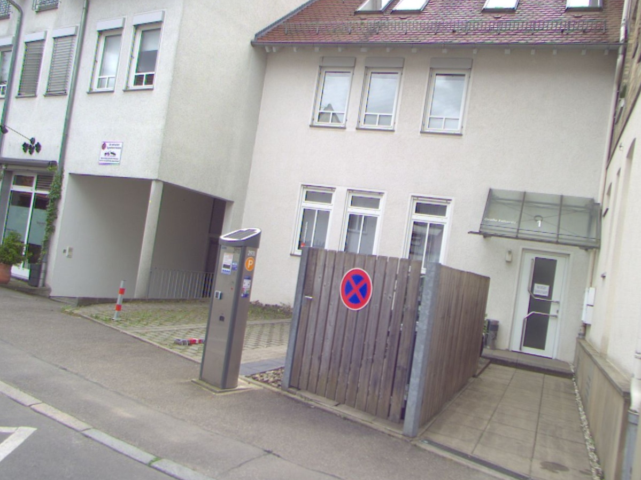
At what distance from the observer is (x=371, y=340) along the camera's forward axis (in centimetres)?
518

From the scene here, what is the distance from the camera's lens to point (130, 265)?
49.6ft

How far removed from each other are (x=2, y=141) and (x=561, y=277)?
49.0 ft

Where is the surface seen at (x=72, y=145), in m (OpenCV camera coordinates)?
(-6.12, -2.24, 13.47)

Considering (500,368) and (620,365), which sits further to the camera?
(500,368)

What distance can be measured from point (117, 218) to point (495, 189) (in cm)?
989

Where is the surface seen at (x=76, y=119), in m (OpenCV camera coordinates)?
(-6.01, -2.86, 13.45)

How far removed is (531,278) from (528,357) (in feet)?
5.37

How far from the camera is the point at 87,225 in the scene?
45.8 feet

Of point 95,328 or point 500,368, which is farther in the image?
point 500,368

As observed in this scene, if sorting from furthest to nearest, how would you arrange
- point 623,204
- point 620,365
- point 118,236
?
point 118,236, point 623,204, point 620,365

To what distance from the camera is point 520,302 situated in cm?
1133

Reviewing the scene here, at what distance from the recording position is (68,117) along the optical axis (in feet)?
44.2

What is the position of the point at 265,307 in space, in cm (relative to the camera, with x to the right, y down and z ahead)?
(-135, 161, 1309)

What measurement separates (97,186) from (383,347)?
11262mm

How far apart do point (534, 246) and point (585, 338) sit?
6.89ft

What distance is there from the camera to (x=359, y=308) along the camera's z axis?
5377 millimetres

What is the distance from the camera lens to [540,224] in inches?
414

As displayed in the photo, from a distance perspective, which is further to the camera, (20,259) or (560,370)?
(20,259)

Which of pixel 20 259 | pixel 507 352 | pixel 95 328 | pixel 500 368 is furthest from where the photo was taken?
pixel 20 259

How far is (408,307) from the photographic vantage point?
497cm

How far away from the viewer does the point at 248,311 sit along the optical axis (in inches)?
230

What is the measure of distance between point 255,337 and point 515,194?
6.48 m
